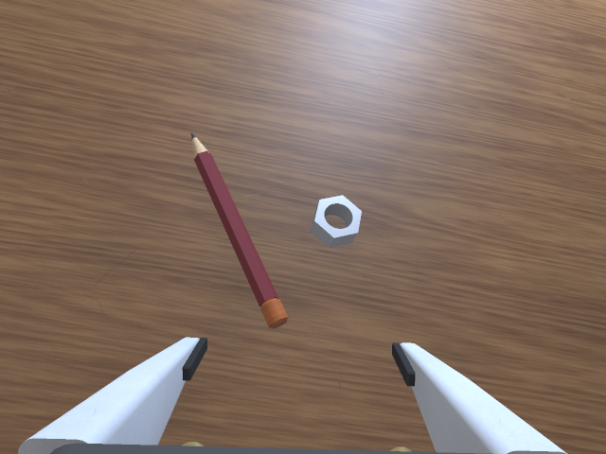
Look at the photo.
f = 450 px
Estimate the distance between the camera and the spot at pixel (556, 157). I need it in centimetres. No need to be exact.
25
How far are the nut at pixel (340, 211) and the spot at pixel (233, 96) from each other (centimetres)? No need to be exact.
8
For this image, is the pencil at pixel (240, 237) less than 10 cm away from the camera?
no
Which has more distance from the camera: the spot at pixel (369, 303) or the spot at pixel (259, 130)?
spot at pixel (259, 130)
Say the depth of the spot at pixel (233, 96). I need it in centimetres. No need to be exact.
23
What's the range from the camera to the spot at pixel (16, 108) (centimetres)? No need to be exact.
20
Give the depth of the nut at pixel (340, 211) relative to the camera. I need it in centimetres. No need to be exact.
20
